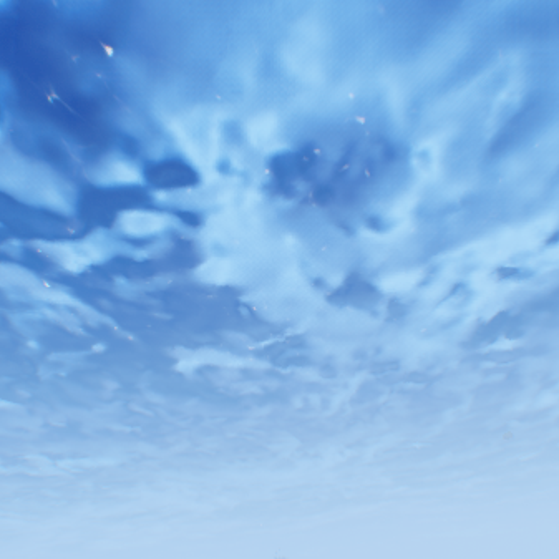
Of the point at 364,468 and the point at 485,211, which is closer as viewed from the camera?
the point at 485,211

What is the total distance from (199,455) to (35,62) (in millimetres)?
23362

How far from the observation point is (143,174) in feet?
32.9

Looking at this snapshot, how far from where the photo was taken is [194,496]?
36.8 m

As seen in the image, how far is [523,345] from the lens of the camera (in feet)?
62.8

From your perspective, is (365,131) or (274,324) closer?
(365,131)

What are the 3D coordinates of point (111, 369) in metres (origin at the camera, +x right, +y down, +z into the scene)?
(-5.56, 2.97, 17.36)

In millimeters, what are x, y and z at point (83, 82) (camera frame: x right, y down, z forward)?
(-3057, -3067, 8202)

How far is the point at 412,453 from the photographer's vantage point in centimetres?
3179

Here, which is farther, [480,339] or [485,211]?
[480,339]

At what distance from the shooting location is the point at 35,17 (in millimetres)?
7267

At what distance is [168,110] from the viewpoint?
8.83 meters

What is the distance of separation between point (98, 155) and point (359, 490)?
37129 mm

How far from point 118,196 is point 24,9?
3.89 meters

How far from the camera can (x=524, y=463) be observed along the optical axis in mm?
37593

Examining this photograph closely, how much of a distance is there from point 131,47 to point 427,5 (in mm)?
4348

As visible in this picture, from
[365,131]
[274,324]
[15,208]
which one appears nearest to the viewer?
[365,131]

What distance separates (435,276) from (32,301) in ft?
34.6

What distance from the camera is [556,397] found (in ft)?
81.5

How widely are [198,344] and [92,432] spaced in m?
9.57

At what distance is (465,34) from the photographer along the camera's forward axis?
8.25 m

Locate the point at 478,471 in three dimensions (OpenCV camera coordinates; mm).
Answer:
(14304, 13911, 38622)

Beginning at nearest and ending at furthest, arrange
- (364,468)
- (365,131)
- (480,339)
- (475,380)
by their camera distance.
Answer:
(365,131) → (480,339) → (475,380) → (364,468)
